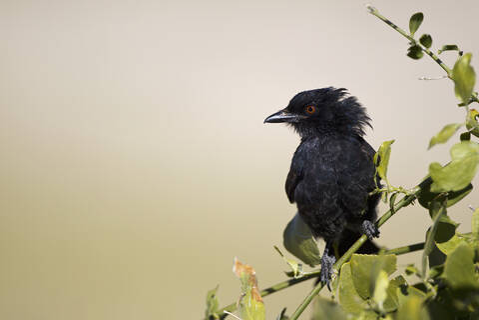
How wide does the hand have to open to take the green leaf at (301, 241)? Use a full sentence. The estimated width of the green leaf at (301, 241) is 1.9 cm.
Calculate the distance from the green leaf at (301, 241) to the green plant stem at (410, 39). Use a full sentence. Measured point to point, the green leaf at (301, 241) and the green plant stem at (410, 39) are 14.9 cm apart.
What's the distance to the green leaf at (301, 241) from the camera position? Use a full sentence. The range from the camera to the green leaf at (301, 241) is 45.4 cm.
